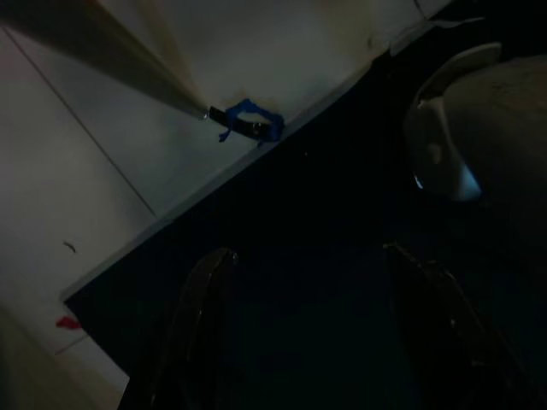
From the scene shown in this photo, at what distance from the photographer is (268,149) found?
0.47m

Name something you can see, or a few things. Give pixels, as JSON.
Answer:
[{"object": "black floor mat", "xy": [342, 213]}]

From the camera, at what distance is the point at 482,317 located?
0.243 ft

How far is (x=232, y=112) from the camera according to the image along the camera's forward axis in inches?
18.41

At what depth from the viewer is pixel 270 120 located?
46.6cm

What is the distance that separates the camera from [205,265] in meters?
0.09

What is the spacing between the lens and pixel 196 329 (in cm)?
7.2

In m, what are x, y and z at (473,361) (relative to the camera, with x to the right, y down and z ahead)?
(0.037, 0.029, 0.065)

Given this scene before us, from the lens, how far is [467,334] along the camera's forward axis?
6.9cm

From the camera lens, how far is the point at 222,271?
0.09m
